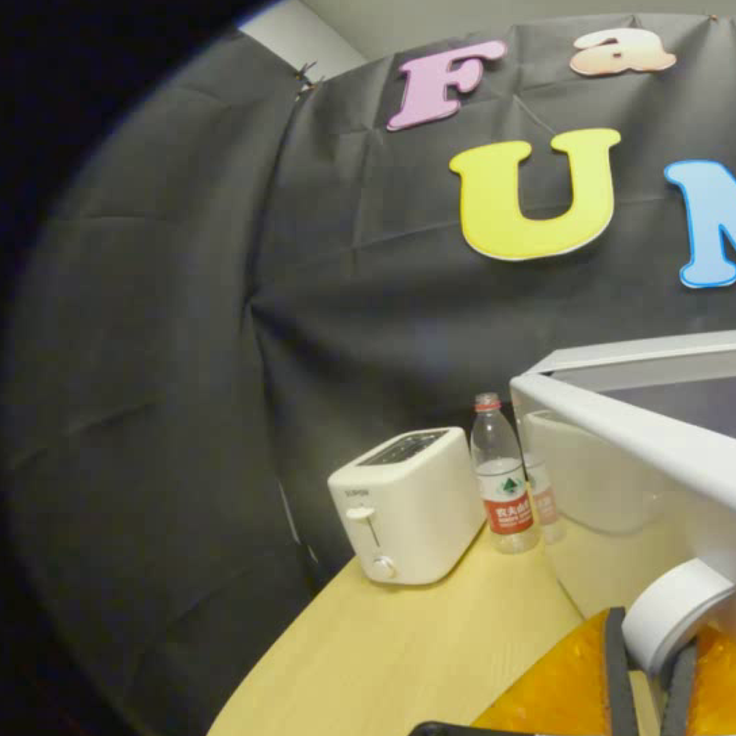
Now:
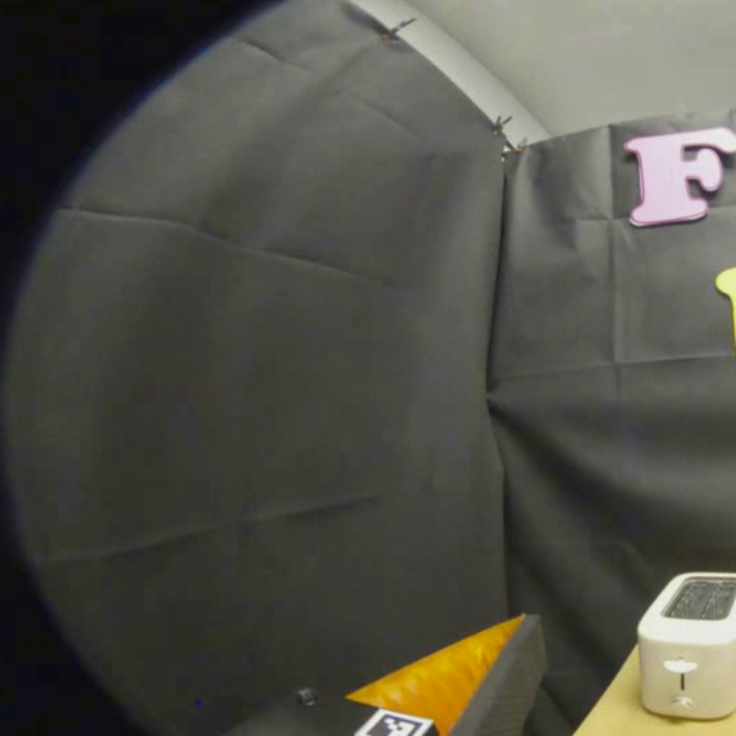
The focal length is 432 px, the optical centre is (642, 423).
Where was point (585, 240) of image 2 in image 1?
[343, 150]
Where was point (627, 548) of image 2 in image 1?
[378, 424]
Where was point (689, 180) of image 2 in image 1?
[448, 86]
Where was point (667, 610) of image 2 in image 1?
[362, 462]
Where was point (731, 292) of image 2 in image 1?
[461, 170]
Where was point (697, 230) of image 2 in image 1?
[446, 126]
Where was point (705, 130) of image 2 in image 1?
[478, 44]
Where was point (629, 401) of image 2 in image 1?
[363, 283]
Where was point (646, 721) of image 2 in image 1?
[368, 593]
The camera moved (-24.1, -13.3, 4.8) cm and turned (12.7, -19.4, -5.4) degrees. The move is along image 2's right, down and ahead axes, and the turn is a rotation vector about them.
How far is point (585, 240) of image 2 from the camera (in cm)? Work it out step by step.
Same point in image 1: (343, 150)
Lens distortion: too large to triangulate
Depth by eye: about 94.5 cm
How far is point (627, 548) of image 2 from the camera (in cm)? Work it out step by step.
Same point in image 1: (378, 424)
Lens distortion: too large to triangulate
Depth by eye: about 83.6 cm
